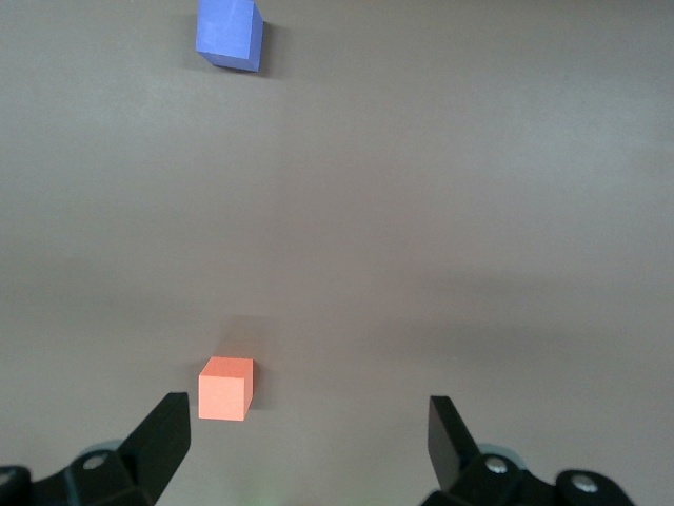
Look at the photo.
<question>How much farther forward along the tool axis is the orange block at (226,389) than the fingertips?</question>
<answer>359 mm.</answer>
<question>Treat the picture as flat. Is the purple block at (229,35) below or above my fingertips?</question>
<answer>Above.</answer>
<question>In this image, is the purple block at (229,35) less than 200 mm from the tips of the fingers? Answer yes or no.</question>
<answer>No.</answer>
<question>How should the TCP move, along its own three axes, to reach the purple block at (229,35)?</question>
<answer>Left 109 mm, up 268 mm, forward 318 mm.</answer>
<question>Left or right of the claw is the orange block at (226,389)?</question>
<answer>Left.</answer>
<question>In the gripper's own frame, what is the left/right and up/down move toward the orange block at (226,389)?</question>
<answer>Left 135 mm, down 161 mm.</answer>
